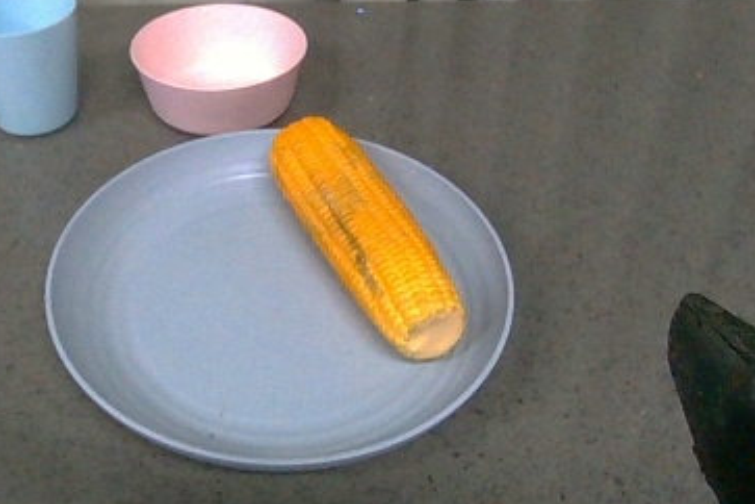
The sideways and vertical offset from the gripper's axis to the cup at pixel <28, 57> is 15.0 centimeters to the left and 14.5 centimeters down.
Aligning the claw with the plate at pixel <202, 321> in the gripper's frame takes 3.5 centimeters to the left and 21.5 centimeters down.
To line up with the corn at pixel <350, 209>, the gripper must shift right.
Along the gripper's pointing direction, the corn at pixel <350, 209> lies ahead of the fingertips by 26.0 centimeters.
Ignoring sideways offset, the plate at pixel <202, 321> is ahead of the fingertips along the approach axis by 23.2 centimeters.
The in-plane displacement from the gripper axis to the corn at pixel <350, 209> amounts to 3.7 centimeters to the right and 16.7 centimeters down.
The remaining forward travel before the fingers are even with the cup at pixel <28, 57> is 39.0 centimeters.
